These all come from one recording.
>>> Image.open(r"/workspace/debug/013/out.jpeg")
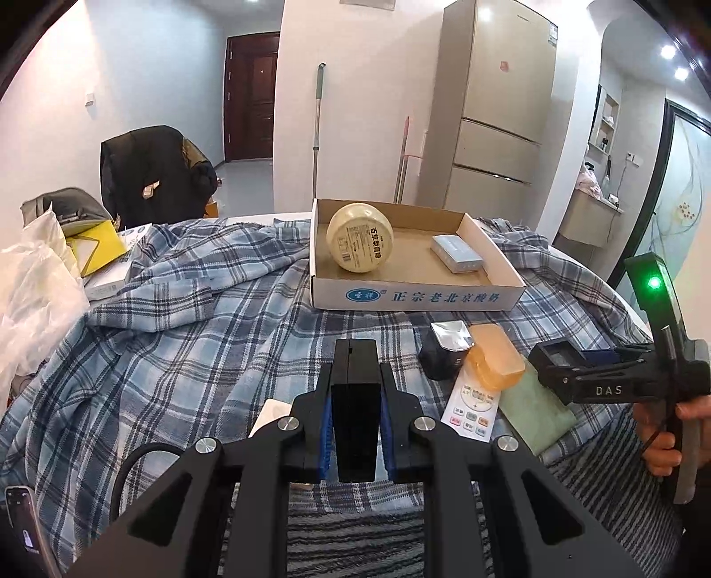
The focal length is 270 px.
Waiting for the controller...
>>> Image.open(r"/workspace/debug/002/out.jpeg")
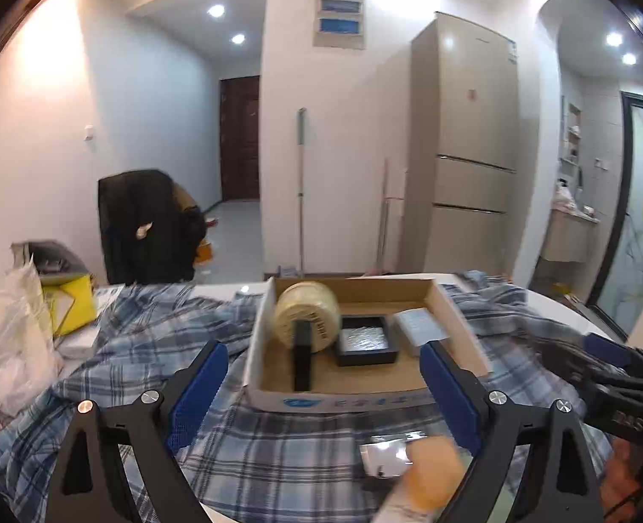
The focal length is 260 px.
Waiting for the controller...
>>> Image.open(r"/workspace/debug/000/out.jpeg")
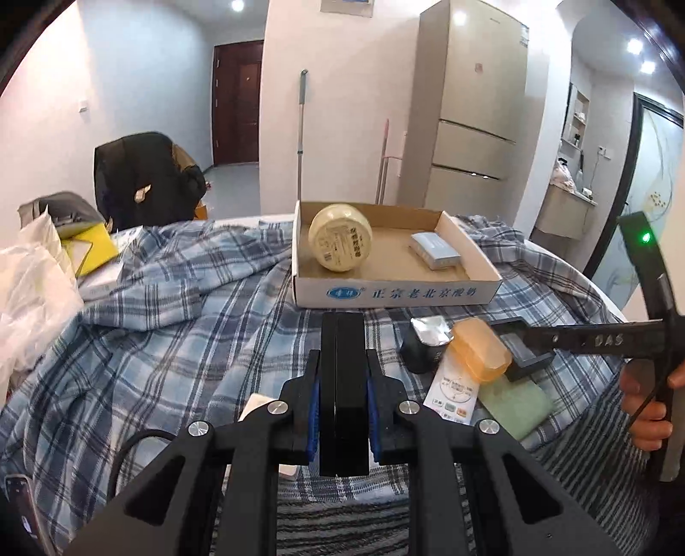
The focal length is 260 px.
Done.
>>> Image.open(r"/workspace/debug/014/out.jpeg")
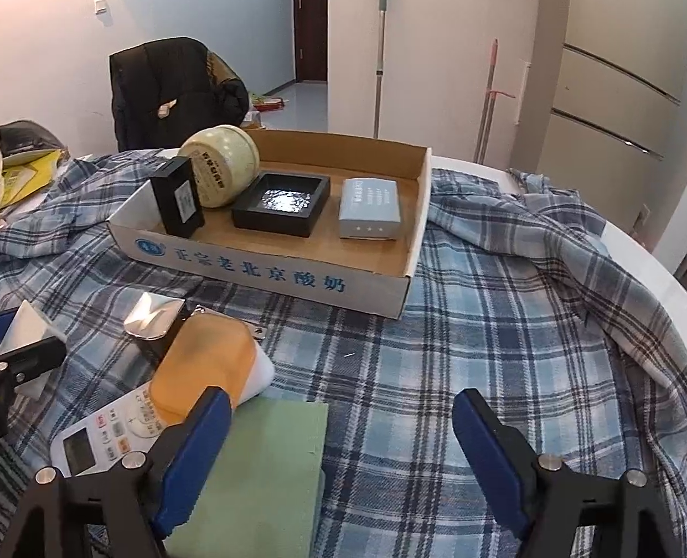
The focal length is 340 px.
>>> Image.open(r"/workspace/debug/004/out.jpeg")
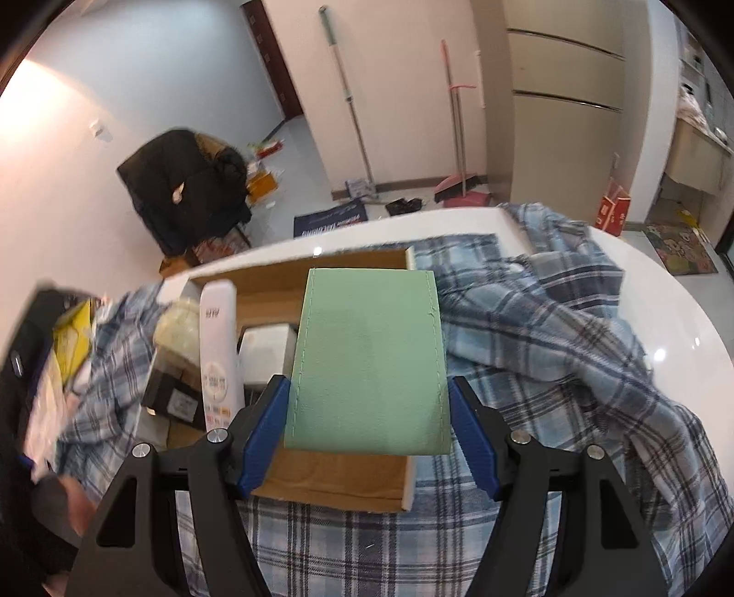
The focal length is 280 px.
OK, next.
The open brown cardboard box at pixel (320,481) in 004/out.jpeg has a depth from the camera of 168 millimetres.
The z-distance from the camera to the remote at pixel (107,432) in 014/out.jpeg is 132 millimetres.
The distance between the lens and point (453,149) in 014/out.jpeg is 1526 millimetres.
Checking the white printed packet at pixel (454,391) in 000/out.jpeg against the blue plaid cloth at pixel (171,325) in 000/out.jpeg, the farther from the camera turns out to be the blue plaid cloth.
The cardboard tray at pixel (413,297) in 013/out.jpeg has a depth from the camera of 258 millimetres.
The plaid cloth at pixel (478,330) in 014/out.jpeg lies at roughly 210 millimetres from the camera.
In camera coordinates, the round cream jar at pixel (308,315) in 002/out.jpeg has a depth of 259 millimetres.
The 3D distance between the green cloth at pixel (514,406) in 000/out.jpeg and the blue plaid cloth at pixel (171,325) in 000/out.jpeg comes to 329 millimetres.
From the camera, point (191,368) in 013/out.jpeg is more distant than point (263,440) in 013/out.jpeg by 123 millimetres.
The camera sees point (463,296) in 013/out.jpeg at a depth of 265 millimetres.
